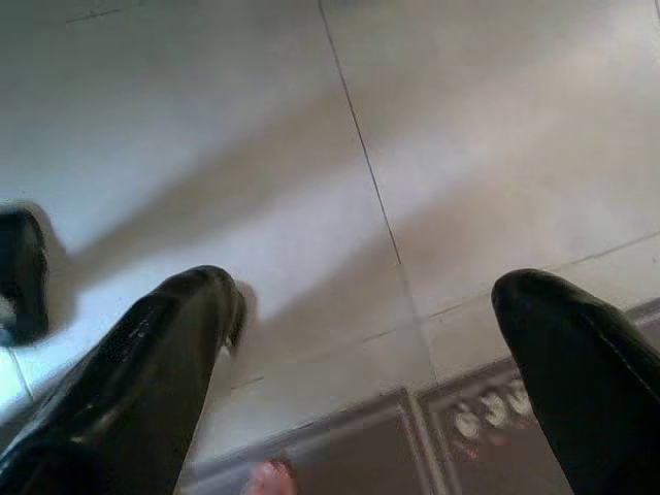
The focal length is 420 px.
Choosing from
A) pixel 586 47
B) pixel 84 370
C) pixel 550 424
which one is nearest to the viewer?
pixel 84 370

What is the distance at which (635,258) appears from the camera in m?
0.692

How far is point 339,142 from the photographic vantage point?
62.3cm

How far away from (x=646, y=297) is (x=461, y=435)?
15.27 inches

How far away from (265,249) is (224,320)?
1.749 ft

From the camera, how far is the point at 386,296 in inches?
25.25

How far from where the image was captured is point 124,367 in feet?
0.200

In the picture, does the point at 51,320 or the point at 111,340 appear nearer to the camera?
the point at 111,340

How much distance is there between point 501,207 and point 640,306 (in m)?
0.298

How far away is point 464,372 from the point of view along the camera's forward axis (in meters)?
0.657

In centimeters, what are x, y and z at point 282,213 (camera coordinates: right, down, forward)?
(-7.1, -4.7, 62.1)

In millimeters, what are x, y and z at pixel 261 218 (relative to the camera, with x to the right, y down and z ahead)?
(-101, -41, 620)

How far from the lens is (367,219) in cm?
63.3

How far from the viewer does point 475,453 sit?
2.154 ft

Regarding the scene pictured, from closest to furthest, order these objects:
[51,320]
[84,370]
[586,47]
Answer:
[84,370], [51,320], [586,47]

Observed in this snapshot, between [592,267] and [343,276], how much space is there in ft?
1.355

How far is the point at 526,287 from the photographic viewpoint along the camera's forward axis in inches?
3.57

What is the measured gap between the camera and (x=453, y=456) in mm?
656

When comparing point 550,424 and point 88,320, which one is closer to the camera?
point 550,424

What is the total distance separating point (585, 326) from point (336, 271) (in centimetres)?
56.2

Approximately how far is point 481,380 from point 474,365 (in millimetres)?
23

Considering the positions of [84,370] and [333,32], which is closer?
[84,370]

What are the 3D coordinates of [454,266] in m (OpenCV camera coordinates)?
(0.194, 0.033, 0.648)
